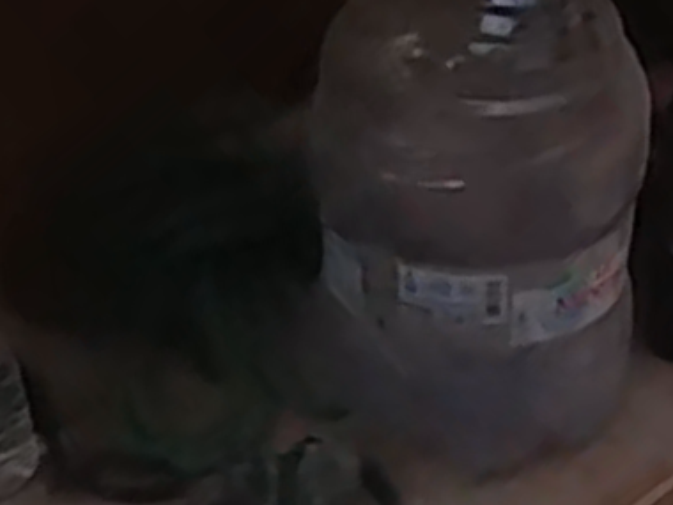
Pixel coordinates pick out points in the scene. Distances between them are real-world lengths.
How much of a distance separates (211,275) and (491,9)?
409 mm

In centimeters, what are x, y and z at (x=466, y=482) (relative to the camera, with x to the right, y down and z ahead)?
(9.7, 17.2, 92.6)

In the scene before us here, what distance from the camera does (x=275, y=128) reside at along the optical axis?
1.154 metres

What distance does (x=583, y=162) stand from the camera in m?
0.855

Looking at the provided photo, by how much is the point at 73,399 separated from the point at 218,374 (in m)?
0.121

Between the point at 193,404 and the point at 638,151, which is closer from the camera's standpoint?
the point at 638,151

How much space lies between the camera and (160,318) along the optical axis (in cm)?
107.5

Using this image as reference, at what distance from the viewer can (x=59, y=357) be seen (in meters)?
1.034

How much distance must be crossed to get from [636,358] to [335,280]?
27.1 cm

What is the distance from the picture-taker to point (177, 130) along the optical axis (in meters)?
1.152

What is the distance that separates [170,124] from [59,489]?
1.175ft

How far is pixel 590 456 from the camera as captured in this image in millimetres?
957

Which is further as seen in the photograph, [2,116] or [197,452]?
[2,116]

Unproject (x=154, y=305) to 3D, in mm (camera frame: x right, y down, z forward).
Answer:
(-156, 46, 1079)

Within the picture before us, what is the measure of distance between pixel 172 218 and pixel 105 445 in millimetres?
221

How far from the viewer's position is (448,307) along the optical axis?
85.3 centimetres

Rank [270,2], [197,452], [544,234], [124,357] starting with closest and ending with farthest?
[544,234], [197,452], [124,357], [270,2]

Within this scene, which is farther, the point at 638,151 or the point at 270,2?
the point at 270,2

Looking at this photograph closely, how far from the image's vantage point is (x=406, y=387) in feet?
3.057

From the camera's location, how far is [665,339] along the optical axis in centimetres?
101.6

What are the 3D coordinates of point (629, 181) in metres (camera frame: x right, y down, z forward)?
(0.209, -0.051, 0.884)

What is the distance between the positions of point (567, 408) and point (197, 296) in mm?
339

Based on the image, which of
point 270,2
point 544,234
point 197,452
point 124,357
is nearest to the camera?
point 544,234
